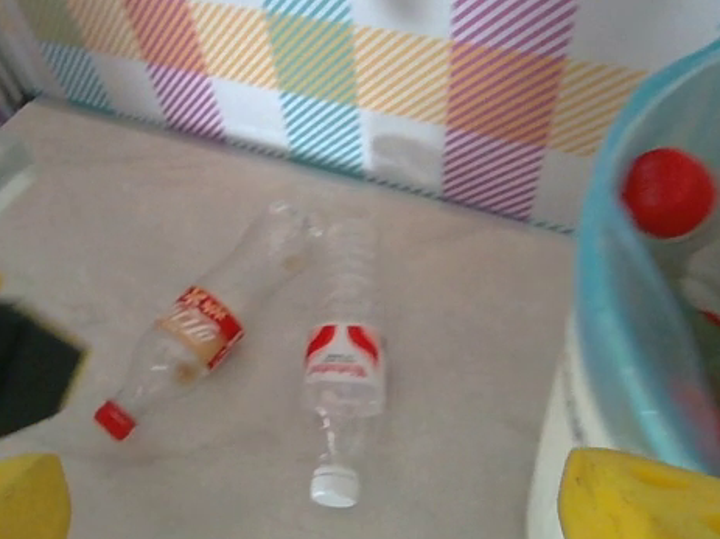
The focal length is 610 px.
[INFO] est. distance the red-capped bottle near x=667, y=190 to point x=83, y=275 (millimetres): 523
[INFO] which farther the red-capped bottle near x=667, y=190 vs point x=240, y=350: point x=240, y=350
[INFO] distance camera to point x=591, y=249 (millimetres): 193
[INFO] point x=420, y=153 distance from viewpoint (millimetres): 595
